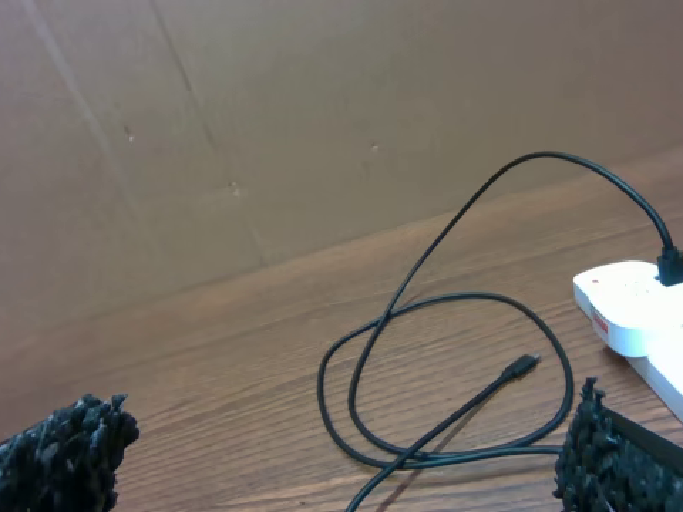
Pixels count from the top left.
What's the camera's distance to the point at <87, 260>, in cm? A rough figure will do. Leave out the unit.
67

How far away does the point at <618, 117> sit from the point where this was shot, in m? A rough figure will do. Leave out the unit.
0.57

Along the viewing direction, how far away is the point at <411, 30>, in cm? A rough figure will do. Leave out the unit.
53

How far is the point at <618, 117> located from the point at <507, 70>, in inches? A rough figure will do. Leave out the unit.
6

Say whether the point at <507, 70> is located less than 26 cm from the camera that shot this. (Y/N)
N

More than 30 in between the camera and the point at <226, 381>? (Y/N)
N

